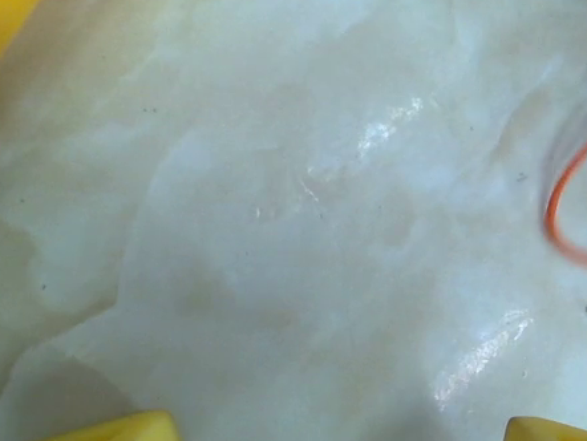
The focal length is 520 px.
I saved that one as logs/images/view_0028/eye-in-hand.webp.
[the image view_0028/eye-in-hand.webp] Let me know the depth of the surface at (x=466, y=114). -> about 10.9cm
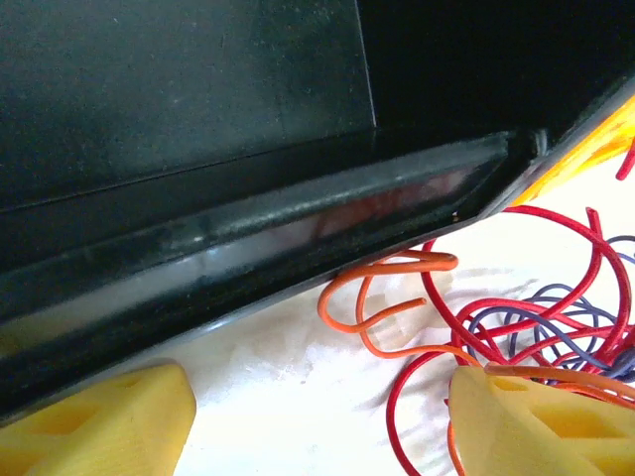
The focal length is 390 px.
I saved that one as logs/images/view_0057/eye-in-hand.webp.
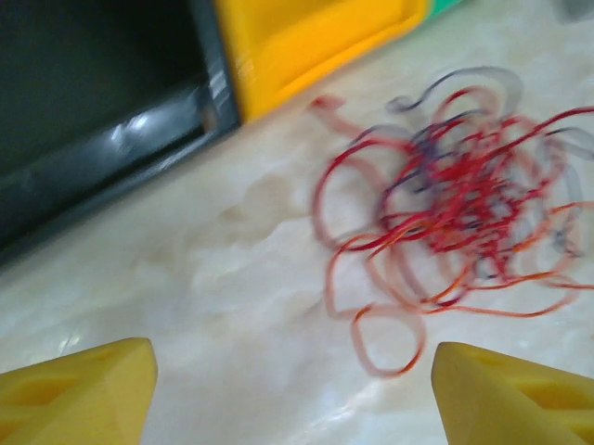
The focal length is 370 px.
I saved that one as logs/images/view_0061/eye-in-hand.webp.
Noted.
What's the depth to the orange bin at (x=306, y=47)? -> about 15.3cm
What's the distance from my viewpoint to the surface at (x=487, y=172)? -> about 23.1cm
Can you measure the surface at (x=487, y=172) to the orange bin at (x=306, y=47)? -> about 14.8cm
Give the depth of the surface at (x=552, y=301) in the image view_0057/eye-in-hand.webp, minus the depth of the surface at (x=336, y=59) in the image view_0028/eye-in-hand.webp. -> 5.8cm
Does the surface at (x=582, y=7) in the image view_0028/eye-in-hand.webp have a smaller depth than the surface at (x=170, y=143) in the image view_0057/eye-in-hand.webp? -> nope
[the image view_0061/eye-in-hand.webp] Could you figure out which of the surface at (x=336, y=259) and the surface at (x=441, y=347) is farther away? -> the surface at (x=336, y=259)
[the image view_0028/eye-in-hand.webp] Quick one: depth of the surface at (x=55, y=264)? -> about 9.1cm
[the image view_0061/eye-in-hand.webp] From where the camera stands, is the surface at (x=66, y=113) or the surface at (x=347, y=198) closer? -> the surface at (x=66, y=113)
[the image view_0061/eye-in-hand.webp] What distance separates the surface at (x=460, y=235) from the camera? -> about 21.4cm
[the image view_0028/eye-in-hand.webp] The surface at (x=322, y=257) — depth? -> about 10.1cm
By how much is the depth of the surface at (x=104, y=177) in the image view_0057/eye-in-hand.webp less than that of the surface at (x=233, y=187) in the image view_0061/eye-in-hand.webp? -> 9.4cm
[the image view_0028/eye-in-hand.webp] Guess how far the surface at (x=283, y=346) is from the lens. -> about 9.8cm
